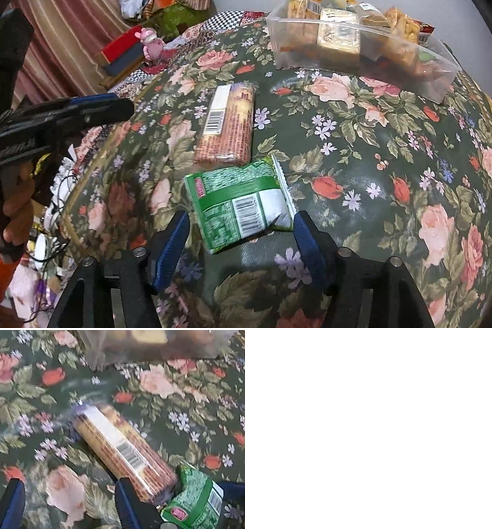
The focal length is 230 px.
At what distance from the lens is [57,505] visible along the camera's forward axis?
181 millimetres

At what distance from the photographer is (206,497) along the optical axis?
0.185 metres

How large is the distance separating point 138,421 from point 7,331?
21.7 cm

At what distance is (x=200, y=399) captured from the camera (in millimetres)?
292

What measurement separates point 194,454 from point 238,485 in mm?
59

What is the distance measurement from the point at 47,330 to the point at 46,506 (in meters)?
0.241

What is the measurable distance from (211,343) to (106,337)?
0.631ft

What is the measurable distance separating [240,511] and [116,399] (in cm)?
18.6

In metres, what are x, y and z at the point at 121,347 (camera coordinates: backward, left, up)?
(-0.264, -0.001, 0.097)

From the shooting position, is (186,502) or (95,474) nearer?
(186,502)

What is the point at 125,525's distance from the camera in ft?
0.316

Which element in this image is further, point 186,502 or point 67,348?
point 67,348

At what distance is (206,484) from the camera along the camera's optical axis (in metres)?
0.190

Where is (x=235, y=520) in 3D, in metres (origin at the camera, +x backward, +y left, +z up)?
(-0.205, -0.119, -0.090)

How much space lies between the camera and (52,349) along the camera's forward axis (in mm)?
282

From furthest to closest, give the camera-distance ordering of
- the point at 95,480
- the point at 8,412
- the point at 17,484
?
the point at 8,412 > the point at 95,480 > the point at 17,484

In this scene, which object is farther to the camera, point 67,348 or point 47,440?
point 67,348

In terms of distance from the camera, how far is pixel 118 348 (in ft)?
0.869

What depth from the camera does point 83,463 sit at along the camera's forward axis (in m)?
0.207

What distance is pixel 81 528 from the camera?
17.5cm

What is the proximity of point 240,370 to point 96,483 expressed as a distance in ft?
1.111

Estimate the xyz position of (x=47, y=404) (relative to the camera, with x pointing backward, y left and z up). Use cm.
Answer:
(-24.2, 8.1, 2.7)

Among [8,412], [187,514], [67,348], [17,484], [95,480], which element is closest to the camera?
[17,484]
